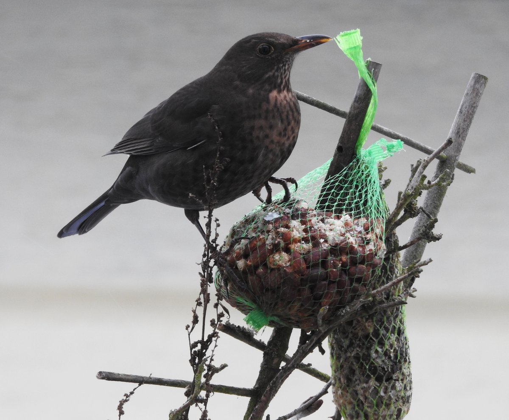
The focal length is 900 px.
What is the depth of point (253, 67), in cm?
61.7
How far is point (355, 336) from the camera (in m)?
0.60
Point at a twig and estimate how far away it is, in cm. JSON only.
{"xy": [447, 164], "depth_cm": 67.7}
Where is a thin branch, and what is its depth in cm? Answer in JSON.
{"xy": [381, 130], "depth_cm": 65.7}
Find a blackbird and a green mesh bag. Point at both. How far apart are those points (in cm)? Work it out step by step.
Blackbird: at (212, 134), depth ≈ 61.3 cm
Green mesh bag: at (311, 242), depth ≈ 56.0 cm
Difference across the image ≈ 9.7 cm
Depth difference = 61.3 - 56.0 = 5.3 cm
Distance = sqrt(difference across the image^2 + depth difference^2) = sqrt(9.7^2 + 5.3^2) = 11.1 cm
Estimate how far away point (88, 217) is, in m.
0.73
